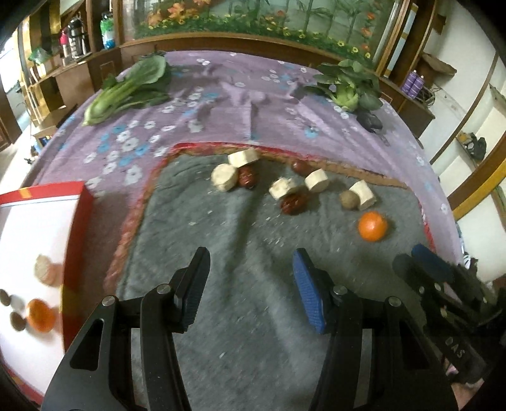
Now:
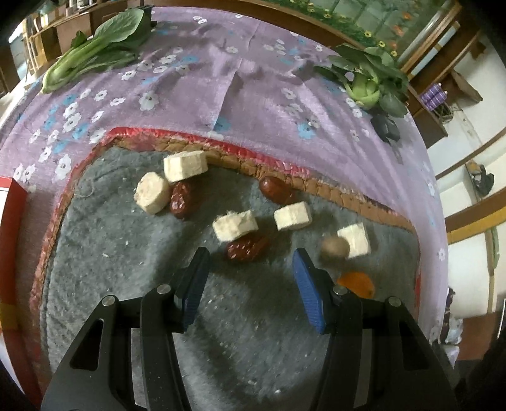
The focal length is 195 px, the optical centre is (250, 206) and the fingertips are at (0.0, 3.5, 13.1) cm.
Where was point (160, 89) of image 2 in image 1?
[200, 118]
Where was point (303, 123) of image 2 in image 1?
[307, 129]
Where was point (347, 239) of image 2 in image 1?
[356, 192]
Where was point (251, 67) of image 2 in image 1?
[260, 96]
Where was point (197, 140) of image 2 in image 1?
[243, 146]
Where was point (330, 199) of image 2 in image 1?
[337, 171]
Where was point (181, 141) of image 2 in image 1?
[233, 147]
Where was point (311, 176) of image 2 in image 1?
[321, 160]
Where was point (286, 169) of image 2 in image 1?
[304, 157]
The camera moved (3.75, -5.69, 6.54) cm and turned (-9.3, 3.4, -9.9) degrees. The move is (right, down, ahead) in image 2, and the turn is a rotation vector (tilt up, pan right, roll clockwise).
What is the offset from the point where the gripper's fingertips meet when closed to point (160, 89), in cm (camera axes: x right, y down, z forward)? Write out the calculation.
Match in image 1: (200, 118)
Lens distortion: too large to triangulate
Estimated depth ≈ 17.1 cm
Right of the camera ≈ -10.0 cm
Down from the camera ≈ -12.9 cm
Offset = (right, down, depth) - fingertips = (-10.0, -12.9, 17.1) - (0.0, 3.5, 13.1) = (-10.0, -16.4, 4.0) cm
Would the fingertips close on that exact spot? no
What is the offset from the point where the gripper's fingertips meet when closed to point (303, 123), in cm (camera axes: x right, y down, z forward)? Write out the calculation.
Match in image 1: (307, 129)
Lens distortion: too large to triangulate
Estimated depth ≈ 19.7 cm
Right of the camera ≈ 5.8 cm
Down from the camera ≈ -9.2 cm
Offset = (right, down, depth) - fingertips = (5.8, -9.2, 19.7) - (0.0, 3.5, 13.1) = (5.8, -12.7, 6.6) cm
Would the fingertips close on that exact spot? no
